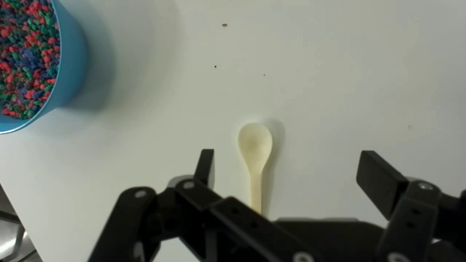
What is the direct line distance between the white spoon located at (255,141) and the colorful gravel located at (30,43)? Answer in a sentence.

The distance of the white spoon located at (255,141) from the colorful gravel located at (30,43) is about 26.1cm.

